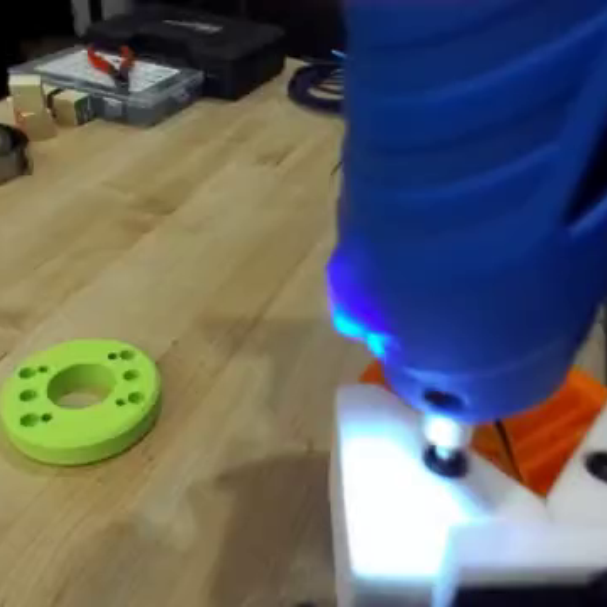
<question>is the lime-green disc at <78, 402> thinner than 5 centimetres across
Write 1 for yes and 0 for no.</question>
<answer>0</answer>
